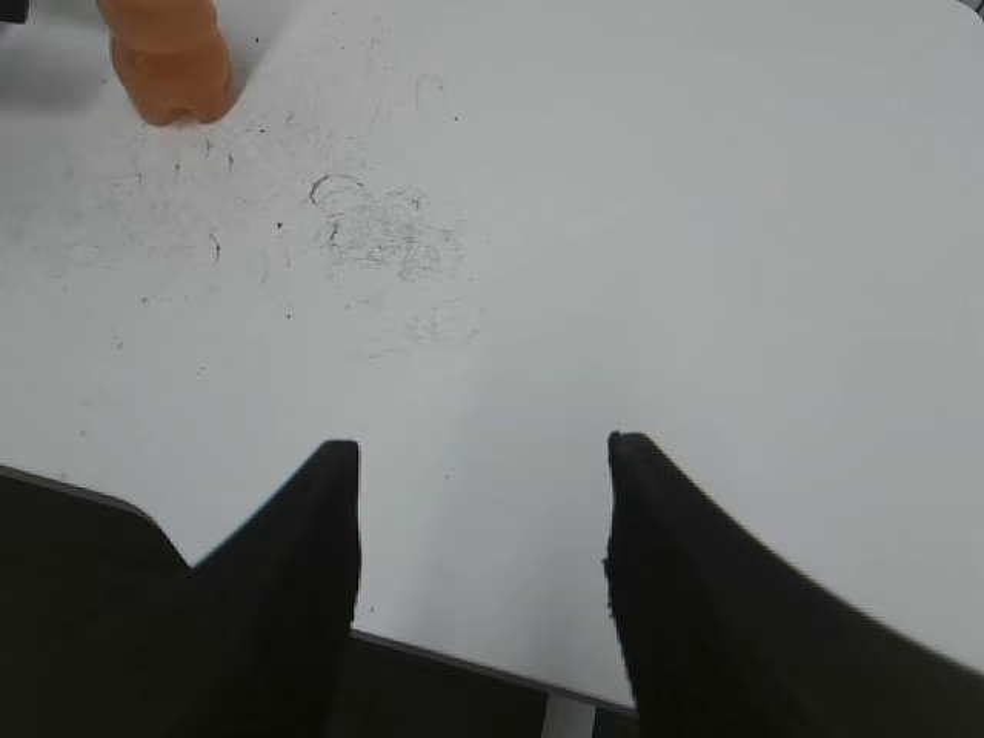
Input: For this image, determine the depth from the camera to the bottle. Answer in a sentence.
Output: The camera sees the bottle at a depth of 384 millimetres.
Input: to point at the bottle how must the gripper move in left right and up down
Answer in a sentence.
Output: To line the gripper up with the bottle, it should move 154 millimetres left and 48 millimetres up.
